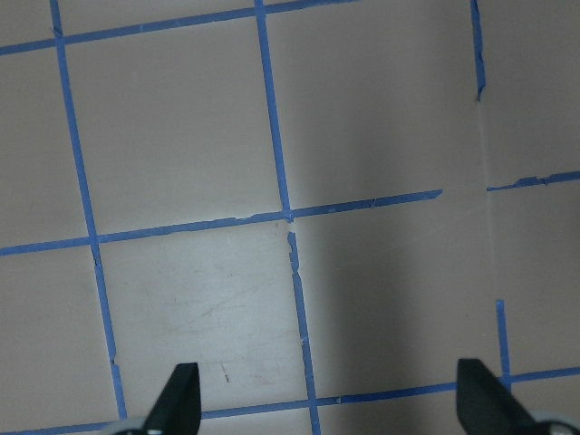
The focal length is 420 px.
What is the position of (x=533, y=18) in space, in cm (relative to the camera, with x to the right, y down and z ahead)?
(27.6, -23.0, 48.0)

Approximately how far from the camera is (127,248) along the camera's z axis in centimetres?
51.6

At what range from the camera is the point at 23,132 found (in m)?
0.506

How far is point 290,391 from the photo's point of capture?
0.526m

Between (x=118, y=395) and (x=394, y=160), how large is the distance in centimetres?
45.2

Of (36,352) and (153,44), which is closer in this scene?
(153,44)

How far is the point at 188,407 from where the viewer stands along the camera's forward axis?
0.131m

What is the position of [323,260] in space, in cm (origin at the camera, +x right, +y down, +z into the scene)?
(3.7, 5.0, 51.1)

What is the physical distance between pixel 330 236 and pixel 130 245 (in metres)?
0.245

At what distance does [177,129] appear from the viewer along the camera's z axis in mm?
501

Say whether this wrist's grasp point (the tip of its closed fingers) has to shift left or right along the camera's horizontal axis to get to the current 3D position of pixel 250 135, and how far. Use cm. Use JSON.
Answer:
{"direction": "left", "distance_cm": 6.2}

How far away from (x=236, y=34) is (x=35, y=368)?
48.3cm

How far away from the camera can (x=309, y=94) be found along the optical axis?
0.494m

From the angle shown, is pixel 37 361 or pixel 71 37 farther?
pixel 37 361

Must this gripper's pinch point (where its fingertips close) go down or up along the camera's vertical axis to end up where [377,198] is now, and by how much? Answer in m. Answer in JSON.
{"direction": "up", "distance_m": 0.082}

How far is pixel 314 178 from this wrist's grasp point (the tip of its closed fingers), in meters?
0.359

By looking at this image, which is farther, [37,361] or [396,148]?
[37,361]

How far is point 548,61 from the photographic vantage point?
0.484 meters

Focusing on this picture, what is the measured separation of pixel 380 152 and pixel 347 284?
163 mm

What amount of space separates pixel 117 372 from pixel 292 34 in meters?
0.466

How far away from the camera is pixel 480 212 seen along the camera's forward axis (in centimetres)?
50.1

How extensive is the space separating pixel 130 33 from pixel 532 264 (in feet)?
1.809

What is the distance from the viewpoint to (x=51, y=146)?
50.7 cm

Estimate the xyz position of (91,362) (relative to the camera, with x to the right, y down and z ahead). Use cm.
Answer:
(-25.3, 18.0, 52.9)

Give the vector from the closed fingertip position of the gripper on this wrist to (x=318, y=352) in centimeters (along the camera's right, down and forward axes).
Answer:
(2.0, 10.8, 36.0)
